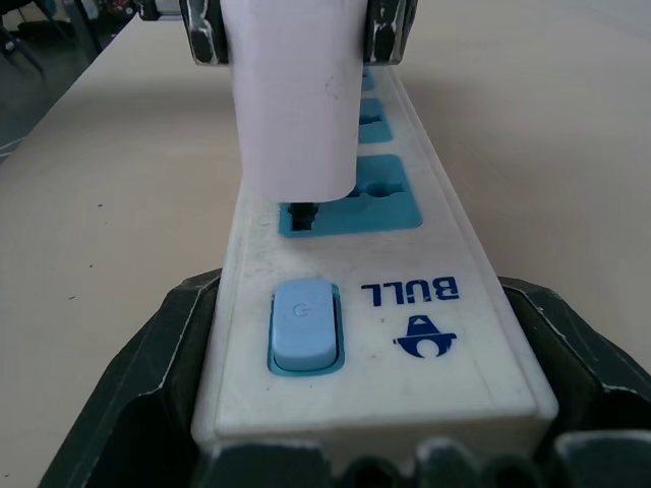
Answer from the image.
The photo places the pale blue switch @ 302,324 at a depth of 6.9 cm.
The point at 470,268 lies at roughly 7.9 cm from the camera.
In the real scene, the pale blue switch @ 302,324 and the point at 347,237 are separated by 2.6 cm, point to point.
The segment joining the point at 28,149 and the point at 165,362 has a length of 23.5 cm.
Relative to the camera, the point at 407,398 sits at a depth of 6.2 cm.
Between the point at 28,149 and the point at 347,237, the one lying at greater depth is the point at 28,149.
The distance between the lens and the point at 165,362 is 6.2 cm.
